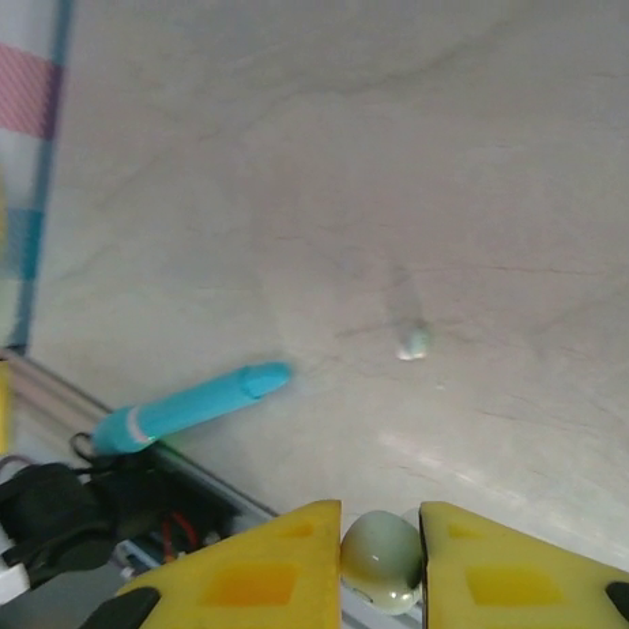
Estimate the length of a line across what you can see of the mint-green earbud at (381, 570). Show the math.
Real span ≈ 1.7 cm
Opposite edges: (381, 511), (381, 610)
Span in the image = 610 - 511 = 99 px
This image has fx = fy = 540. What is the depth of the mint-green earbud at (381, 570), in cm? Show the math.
Depth = focal length · real span / span in the image = 540 · 1.7 / 99 = 9.3 cm
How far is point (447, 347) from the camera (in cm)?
38.0
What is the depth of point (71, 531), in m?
0.415
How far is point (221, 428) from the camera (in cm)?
49.1
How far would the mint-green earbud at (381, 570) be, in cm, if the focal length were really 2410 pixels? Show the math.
Depth = focal length · real span / span in the image = 2410 · 1.7 / 99 = 41.4 cm
